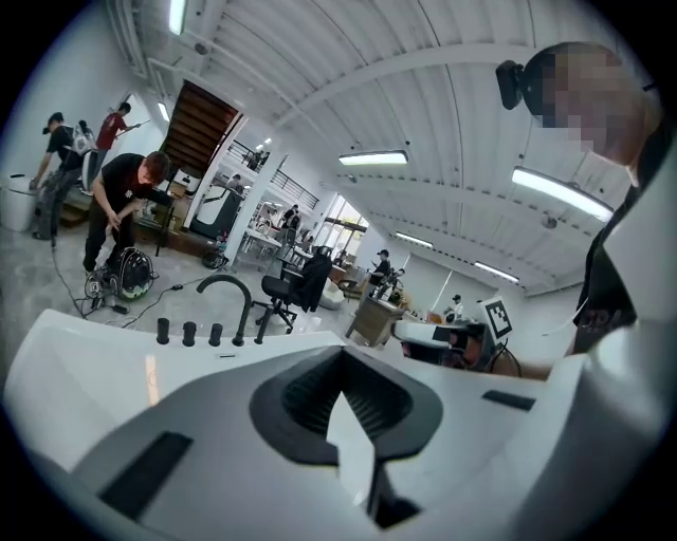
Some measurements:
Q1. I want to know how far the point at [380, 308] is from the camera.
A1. 2087 mm

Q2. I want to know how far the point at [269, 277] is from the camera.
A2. 1852 mm

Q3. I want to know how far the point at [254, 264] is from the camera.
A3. 2863 mm

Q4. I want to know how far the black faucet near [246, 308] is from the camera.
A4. 539 mm

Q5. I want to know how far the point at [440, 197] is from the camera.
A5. 2066 mm

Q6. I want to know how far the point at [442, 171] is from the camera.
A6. 1747 mm

